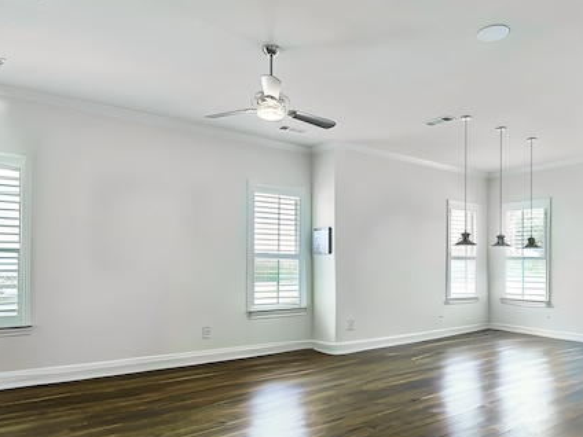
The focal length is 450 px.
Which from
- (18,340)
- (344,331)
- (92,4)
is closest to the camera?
(92,4)

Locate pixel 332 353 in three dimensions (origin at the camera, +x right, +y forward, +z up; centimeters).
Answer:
(59, 627, -194)

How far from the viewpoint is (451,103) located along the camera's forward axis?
487cm

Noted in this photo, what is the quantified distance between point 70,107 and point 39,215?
1.22 meters

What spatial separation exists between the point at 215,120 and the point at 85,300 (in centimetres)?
257

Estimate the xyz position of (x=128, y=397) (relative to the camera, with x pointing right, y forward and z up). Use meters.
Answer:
(-1.55, 4.40, -1.73)

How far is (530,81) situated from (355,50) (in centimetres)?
176

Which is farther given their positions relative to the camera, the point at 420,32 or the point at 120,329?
the point at 120,329

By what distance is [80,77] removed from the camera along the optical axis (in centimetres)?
467

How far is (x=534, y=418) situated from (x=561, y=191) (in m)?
5.07

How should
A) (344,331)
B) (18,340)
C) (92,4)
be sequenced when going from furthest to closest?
(344,331) → (18,340) → (92,4)

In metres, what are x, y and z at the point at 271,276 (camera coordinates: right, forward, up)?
(-0.27, 6.45, -0.85)

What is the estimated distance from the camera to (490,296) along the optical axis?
326 inches

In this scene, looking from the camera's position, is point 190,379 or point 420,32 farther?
point 190,379

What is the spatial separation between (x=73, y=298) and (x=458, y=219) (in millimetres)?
6163

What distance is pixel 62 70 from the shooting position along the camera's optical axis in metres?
4.52

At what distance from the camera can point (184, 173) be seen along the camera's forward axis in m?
5.94

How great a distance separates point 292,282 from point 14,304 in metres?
3.33

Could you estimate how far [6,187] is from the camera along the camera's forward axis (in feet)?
16.4

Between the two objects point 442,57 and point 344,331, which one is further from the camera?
point 344,331

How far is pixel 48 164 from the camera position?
5.20m

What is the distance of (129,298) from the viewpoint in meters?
5.43

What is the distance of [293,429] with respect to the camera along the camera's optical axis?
3379 mm
